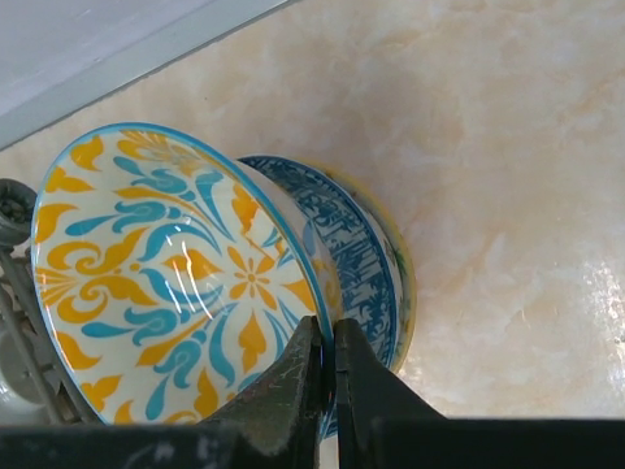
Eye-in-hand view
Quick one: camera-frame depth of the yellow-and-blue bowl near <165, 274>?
19.6 cm
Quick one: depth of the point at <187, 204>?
18.6 cm
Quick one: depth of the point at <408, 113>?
26.8 cm
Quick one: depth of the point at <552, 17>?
24.2 cm
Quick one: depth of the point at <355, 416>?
7.5 cm
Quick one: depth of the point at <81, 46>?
33.9 cm
